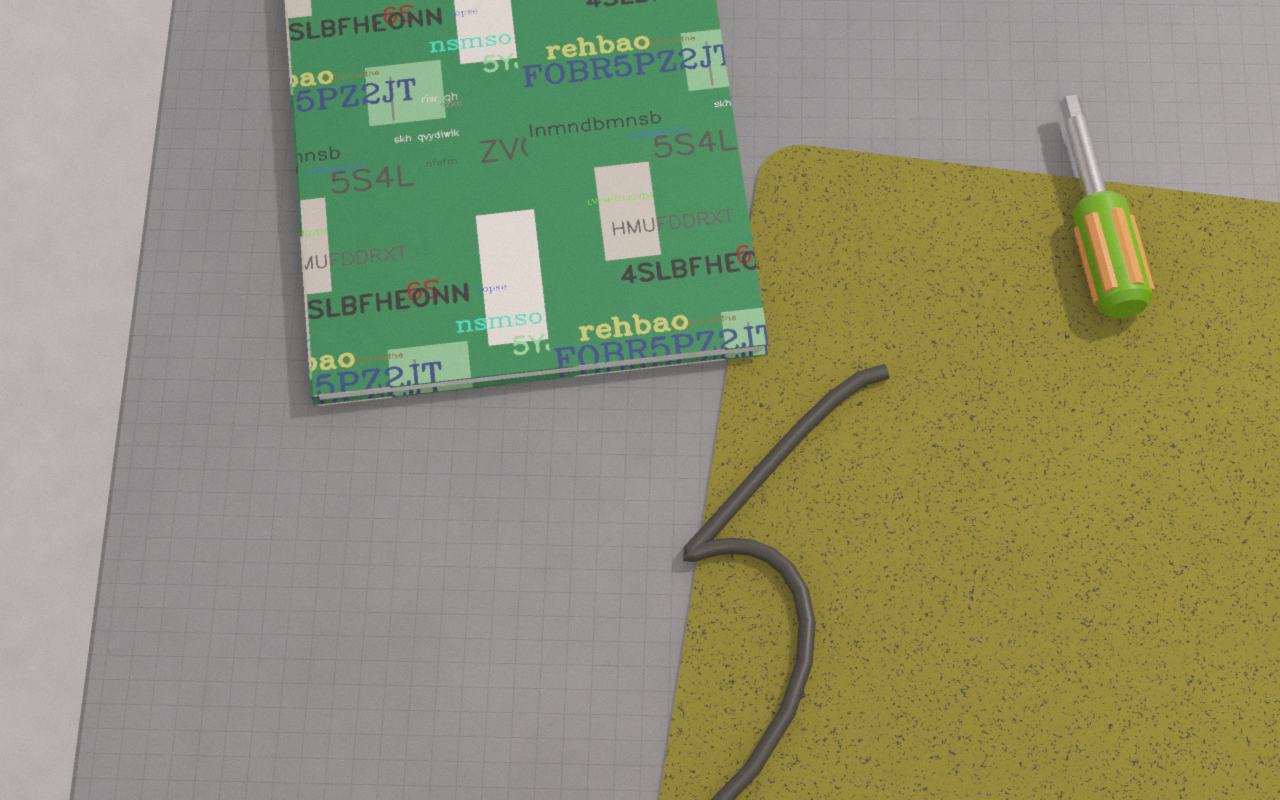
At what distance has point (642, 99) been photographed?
102.7cm

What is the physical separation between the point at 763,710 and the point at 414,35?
30.9 centimetres

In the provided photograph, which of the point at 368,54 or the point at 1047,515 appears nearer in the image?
the point at 1047,515

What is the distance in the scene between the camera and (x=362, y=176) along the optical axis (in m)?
1.015

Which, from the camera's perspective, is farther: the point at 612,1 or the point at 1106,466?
the point at 612,1

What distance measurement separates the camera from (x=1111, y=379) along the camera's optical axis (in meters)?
0.980

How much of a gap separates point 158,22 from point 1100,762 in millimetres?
1337

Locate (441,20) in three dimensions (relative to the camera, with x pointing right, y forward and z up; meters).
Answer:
(-0.079, 1.045, 0.151)

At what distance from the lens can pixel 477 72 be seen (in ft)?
3.394

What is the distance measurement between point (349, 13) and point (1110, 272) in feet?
1.041

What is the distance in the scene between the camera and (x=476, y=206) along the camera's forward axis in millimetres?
1008

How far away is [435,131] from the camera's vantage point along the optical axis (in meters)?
1.023

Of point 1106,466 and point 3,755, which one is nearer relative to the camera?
point 1106,466

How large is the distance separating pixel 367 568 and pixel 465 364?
8.5 cm

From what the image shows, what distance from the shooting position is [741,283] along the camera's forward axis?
39.02 inches

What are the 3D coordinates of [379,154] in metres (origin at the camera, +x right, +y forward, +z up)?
(-0.101, 1.019, 0.095)

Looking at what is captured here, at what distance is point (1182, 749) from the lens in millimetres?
918
